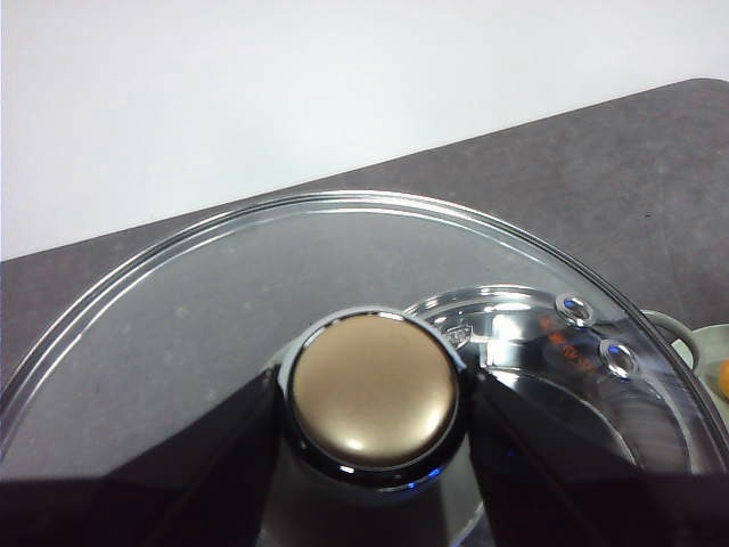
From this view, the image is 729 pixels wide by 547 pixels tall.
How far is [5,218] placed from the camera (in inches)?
27.32

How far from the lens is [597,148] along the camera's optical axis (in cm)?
81.0

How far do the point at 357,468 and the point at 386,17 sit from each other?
0.704 metres

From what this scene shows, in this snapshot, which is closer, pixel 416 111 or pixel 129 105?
pixel 129 105

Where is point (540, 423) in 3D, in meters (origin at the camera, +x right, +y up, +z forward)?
(0.031, -0.027, 0.096)

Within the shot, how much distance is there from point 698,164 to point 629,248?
23.1cm

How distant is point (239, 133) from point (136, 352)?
60.1 centimetres

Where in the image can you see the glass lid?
(172, 331)

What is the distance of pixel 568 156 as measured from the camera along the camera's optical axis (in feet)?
2.629

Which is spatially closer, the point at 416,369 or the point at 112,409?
the point at 416,369

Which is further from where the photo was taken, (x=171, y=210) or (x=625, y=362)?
(x=171, y=210)

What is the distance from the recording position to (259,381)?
0.384 feet

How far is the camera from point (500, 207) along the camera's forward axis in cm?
72.4

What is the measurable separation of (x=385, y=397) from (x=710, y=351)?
514 mm

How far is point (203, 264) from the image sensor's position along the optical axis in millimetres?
191

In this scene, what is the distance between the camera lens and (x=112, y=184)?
0.709 metres

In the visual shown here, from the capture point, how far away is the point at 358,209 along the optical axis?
206 millimetres

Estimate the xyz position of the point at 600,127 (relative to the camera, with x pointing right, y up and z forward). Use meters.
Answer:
(0.375, 0.243, 0.856)
